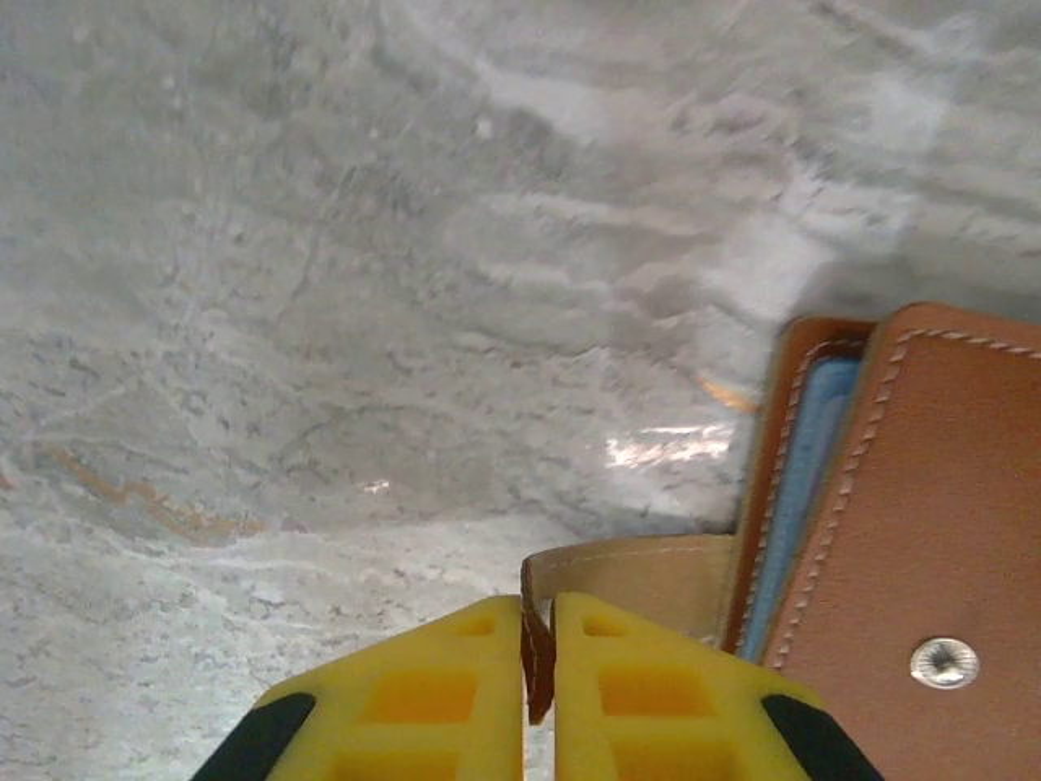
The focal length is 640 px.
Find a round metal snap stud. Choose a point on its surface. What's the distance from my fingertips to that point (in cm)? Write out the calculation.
Where the fingertips would meet: pixel (537, 631), depth ≈ 9.3 cm
Round metal snap stud: pixel (945, 663), depth ≈ 10.4 cm
Forward = object depth - fingertip depth = 10.4 - 9.3 = 1.1 cm
Right of the fingertips ≈ 6.7 cm
Down from the fingertips ≈ 1.0 cm
Total distance = √(forward² + right² + down²) = √(1.1² + 6.7² + 1.0²) = 6.9 cm
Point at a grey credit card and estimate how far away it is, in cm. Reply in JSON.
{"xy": [833, 375], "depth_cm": 9.5}
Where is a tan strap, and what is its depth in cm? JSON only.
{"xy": [662, 578], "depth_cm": 11.3}
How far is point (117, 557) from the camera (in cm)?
10.7
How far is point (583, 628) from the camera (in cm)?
7.9
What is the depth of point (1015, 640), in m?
0.10
